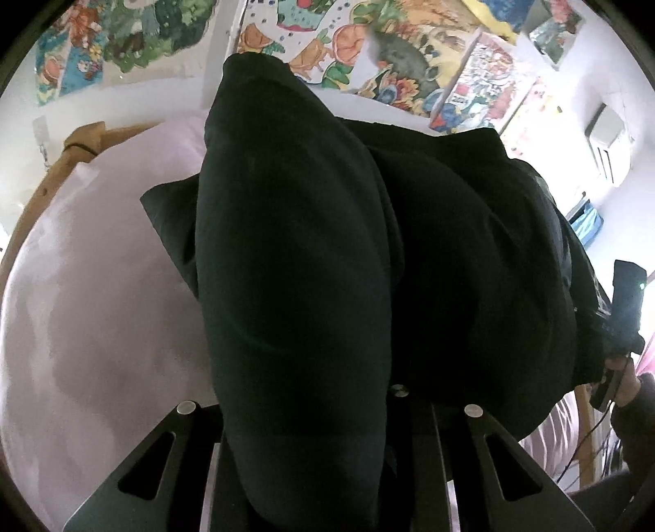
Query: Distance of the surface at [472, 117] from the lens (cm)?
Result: 57.6 cm
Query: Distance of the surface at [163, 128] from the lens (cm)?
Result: 26.7 cm
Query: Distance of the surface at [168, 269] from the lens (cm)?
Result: 17.5 cm
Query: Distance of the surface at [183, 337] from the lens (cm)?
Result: 15.6 cm
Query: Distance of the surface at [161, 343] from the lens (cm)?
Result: 14.3 cm
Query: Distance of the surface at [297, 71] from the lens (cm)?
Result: 38.8 cm
